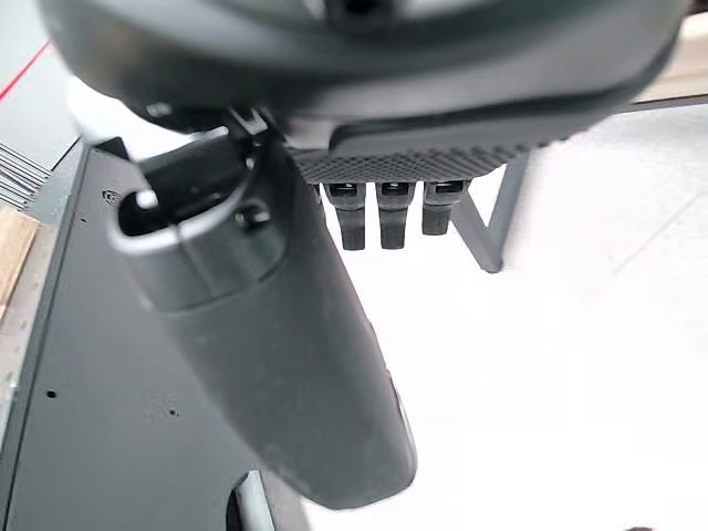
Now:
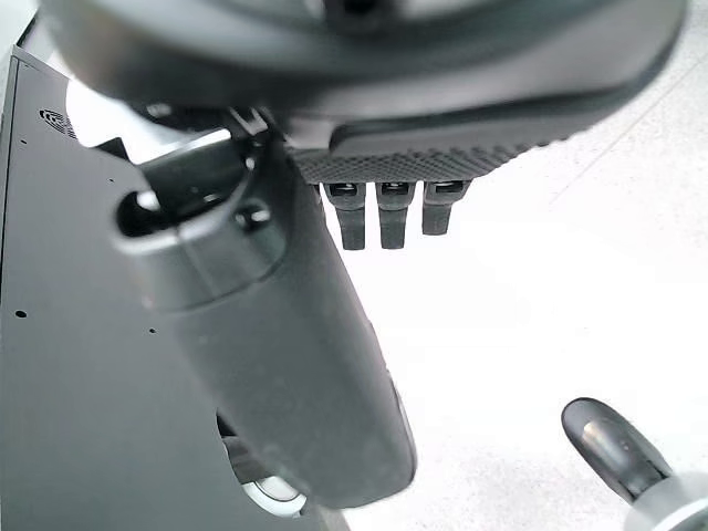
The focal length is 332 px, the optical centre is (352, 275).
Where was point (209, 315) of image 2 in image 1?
on the gripper
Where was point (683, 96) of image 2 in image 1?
out of view
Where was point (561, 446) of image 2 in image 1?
out of view
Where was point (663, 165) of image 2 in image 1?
out of view
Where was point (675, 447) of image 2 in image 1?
out of view
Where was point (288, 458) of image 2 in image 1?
on the gripper
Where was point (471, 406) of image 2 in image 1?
out of view
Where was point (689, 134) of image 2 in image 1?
out of view
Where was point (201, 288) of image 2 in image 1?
on the gripper
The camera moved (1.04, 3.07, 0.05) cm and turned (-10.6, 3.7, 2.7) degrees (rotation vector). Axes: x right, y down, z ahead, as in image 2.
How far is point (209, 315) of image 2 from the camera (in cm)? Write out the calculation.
Match in image 1: it moves with the camera, so can't triangulate
Depth by eye ≈ 5.5 cm
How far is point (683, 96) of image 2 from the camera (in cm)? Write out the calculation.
Match in image 1: out of view, so can't triangulate
Depth by eye ≈ 42.2 cm
